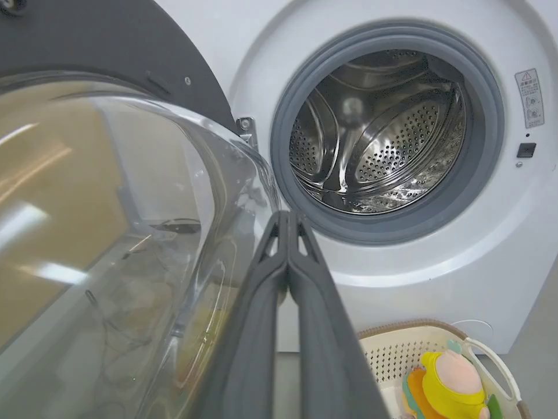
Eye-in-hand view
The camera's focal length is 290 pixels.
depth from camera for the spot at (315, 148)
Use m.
roughly 0.81 metres

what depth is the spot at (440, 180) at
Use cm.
roughly 48 centimetres

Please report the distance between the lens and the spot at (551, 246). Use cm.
roughly 44 centimetres

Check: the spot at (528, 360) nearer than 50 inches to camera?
yes

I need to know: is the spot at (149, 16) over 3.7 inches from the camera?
yes

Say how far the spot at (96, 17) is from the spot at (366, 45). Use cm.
roughly 29 centimetres

